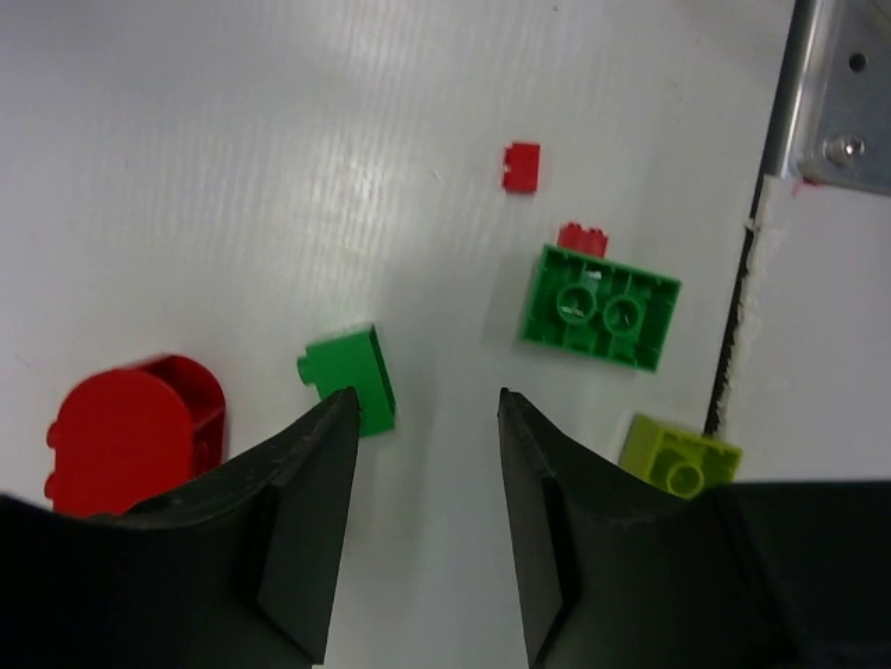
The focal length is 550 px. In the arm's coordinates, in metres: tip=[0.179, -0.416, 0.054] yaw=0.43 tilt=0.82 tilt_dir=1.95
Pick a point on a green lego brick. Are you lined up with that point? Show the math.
Green lego brick: at (595, 307)
Spot straight below the gripper: (424, 380)
Offset right in the picture ≈ 0.056 m
Offset up in the picture ≈ 0.025 m
Picture right, in the arm's axes = (cos(yaw), sin(yaw)) = (cos(0.43), sin(0.43)) = (0.909, 0.417)
Picture up, in the arm's axes = (-sin(yaw), cos(yaw)) = (-0.417, 0.909)
Move = offset right × picture right + offset up × picture up = 0.056 × (0.909, 0.417) + 0.025 × (-0.417, 0.909) = (0.040, 0.046) m
New position = tip + move = (0.179, -0.416) + (0.040, 0.046) = (0.219, -0.370) m
Distance to move = √(0.040² + 0.046²) = 0.061 m
Lined up (within 0.02 m)? 0.061 ≥ 0.02, so no
